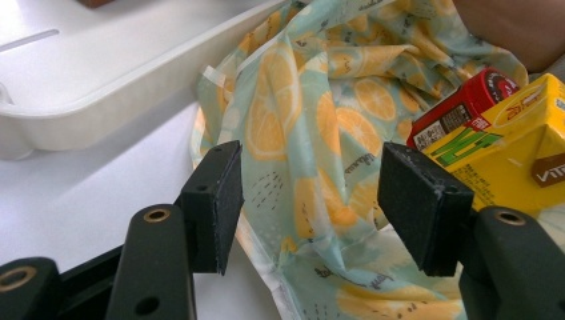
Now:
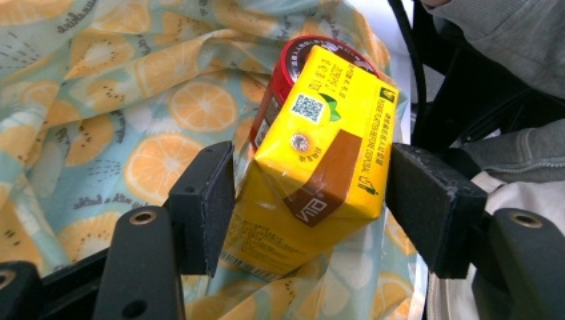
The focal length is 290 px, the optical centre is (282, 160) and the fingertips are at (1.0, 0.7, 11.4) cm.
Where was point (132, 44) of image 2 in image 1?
[341, 37]
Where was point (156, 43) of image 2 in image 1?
[355, 42]
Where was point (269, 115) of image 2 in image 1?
[449, 118]
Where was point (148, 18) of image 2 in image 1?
[366, 23]
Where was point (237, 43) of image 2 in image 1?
[416, 60]
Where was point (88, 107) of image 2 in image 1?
[333, 68]
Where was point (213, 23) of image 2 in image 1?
[403, 41]
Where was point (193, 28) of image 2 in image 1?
[381, 40]
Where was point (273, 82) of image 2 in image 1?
[465, 93]
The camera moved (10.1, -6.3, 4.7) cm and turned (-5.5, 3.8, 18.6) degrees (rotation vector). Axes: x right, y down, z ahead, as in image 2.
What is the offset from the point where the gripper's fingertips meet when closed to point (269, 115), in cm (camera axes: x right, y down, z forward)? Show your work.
Same point in image 1: (449, 118)
Lens distortion: small
With the camera's turn undone = (449, 118) rotated by (5.5, -3.8, -18.6) degrees = (403, 43)
Shift in x = 403 − 269 = 134 px
Pixels from centre = 403 − 282 = 121 px
Depth = (focal length × move right − pixels from centre × move ahead) ÷ shift = (290 × 10.1 − 121 × 4.7) ÷ 134 = (2929 − 568.7) ÷ 134 = 2360.3 ÷ 134 = 17.6 cm
Right of the camera = (x − centre x) × depth ÷ focal length = (269 − 282) × 17.6 ÷ 290 = -0.8 cm
Down from the camera = (y − centre y) × depth ÷ focal length = (115 − 160) × 17.6 ÷ 290 = -2.7 cm
Offset = (right, down, depth) − fingertips = (-0.8, -2.7, 17.6) − (1.0, 0.7, 11.4) = (-1.8, -3.4, 6.2) cm
Between the fingers? no
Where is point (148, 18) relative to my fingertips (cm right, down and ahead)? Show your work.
Same point in image 1: (366, 23)
Lens distortion: small
With the camera's turn undone = (366, 23) rotated by (5.5, -3.8, -18.6) degrees = (296, -28)
Shift in x = 296 − 148 = 148 px
Pixels from centre = 296 − 282 = 14 px
Depth = (focal length × move right − pixels from centre × move ahead) ÷ shift = (290 × 10.1 − 14 × 4.7) ÷ 148 = (2929 − 65.8) ÷ 148 = 2863.2 ÷ 148 = 19.3 cm
Right of the camera ≈ -9.0 cm
Down from the camera ≈ -9.6 cm
Offset = (right, down, depth) − fingertips = (-9.0, -9.6, 19.3) − (1.0, 0.7, 11.4) = (-10.0, -10.3, 7.9) cm
Between the fingers? no
